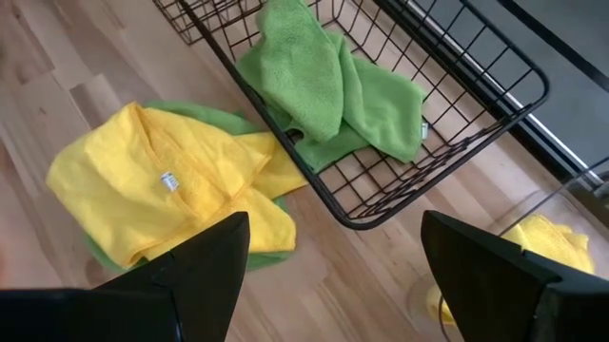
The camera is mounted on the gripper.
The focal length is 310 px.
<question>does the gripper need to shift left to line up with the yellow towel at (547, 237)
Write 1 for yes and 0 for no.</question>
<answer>0</answer>
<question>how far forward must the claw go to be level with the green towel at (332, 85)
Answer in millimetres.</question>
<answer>251</answer>
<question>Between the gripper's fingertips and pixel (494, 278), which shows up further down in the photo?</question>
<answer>pixel (494, 278)</answer>
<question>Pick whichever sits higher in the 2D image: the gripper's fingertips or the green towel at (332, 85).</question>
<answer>the green towel at (332, 85)</answer>
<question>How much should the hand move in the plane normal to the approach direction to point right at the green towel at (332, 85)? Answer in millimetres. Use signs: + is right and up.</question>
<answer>(15, 26)</answer>
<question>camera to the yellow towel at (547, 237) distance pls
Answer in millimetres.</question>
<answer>264</answer>
